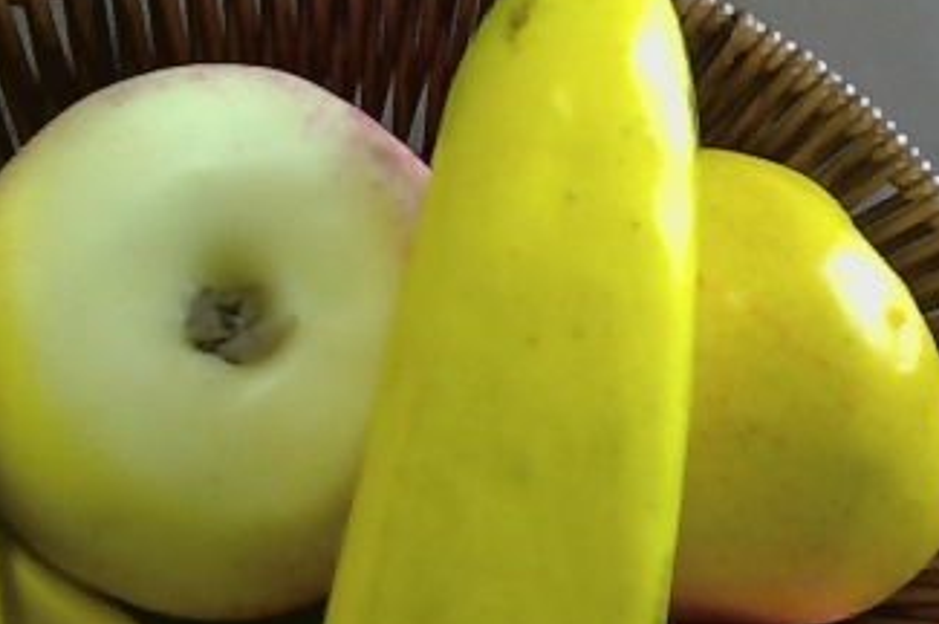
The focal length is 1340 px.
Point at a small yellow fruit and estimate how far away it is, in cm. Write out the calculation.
Position in the image: (833, 426)
Endpoints: (816, 622), (839, 206)
Apparent size = √((839 - 816)² + (622 - 206)²) = 417 px
True size ≈ 6.2 cm
Depth = focal length · true size / apparent size = 1340 · 6.2 / 417 = 19.9 cm
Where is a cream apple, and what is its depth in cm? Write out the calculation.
Position in the image: (177, 267)
Endpoints: (101, 588), (225, 66)
Apparent size = √((225 - 101)² + (588 - 66)²) = 537 px
True size ≈ 7.2 cm
Depth = focal length · true size / apparent size = 1340 · 7.2 / 537 = 18.0 cm
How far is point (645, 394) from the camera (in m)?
0.15
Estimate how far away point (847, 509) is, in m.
0.18
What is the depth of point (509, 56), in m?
0.16
